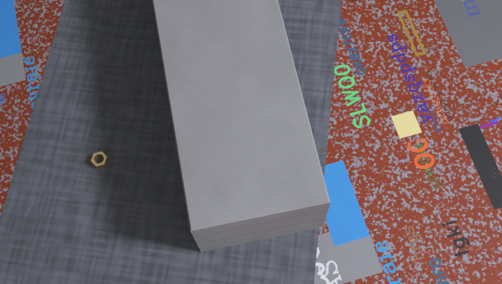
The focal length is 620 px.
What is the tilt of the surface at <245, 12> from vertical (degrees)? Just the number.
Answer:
90
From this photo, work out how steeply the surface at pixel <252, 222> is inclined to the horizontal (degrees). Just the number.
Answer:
90
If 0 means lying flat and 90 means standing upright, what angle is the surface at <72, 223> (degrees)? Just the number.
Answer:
0
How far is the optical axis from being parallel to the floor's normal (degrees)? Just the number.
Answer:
22
